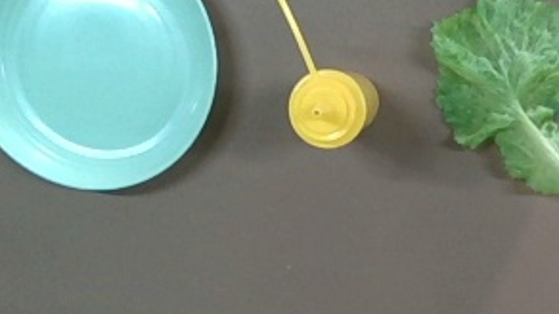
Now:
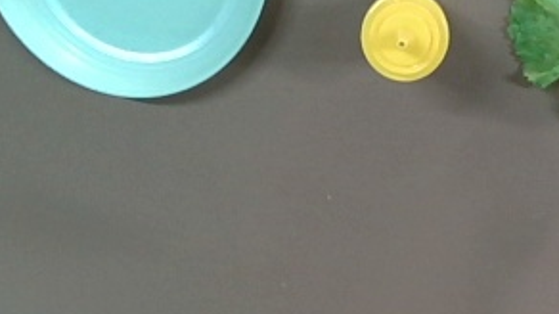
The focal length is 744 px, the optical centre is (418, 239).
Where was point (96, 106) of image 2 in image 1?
[70, 201]
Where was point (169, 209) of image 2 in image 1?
[143, 291]
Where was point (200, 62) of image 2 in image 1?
[161, 153]
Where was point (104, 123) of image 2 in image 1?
[79, 217]
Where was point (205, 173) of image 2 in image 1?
[174, 254]
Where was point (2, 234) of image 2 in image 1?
out of view
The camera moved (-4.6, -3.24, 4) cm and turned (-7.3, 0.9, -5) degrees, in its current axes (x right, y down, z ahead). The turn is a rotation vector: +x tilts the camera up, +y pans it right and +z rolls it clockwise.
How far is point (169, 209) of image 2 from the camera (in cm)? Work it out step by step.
In image 1: (143, 291)
Lens distortion: small
Without the rotation = (143, 291) rotated by (7.3, -0.9, 5) degrees = (130, 171)
Shift in x = 130 - 169 = -39 px
Pixels from centre = 130 - 418 = -288 px
Depth = (focal length * move right - pixels from centre * move ahead) / shift = (744 * (-4.6) - (-288) * 4) / (-39) = (-3422.4 - (-1152)) / (-39) = -2270.4 / (-39) = 58.2 cm
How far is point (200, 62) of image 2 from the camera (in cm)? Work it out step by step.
In image 1: (161, 153)
Lens distortion: small
Without the rotation = (161, 153) rotated by (7.3, -0.9, 5) degrees = (154, 31)
Shift in x = 154 - 200 = -46 px
Pixels from centre = 154 - 418 = -264 px
Depth = (focal length * move right - pixels from centre * move ahead) / shift = (744 * (-4.6) - (-264) * 4) / (-46) = (-3422.4 - (-1056)) / (-46) = -2366.4 / (-46) = 51.4 cm
